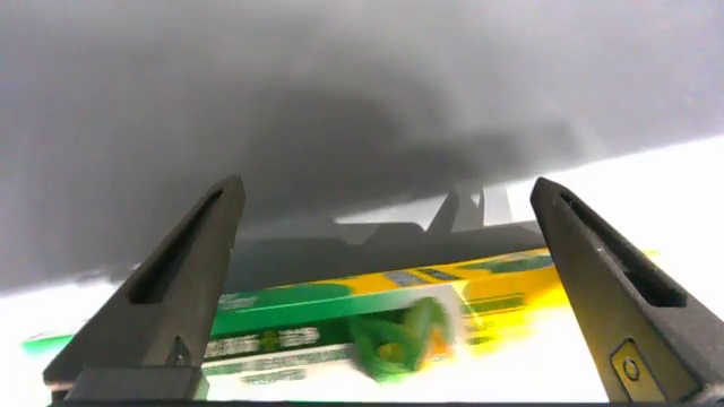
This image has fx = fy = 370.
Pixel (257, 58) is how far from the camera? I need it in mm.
Depth: 150 millimetres.
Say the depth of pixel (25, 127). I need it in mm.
147 millimetres from the camera.
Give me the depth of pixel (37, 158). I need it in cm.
That's 14.9 centimetres.
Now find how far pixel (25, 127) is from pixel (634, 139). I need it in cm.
approx 25.3 centimetres
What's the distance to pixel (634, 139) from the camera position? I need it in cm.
Approximately 16.0 centimetres.
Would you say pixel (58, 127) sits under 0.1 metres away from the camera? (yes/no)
No.
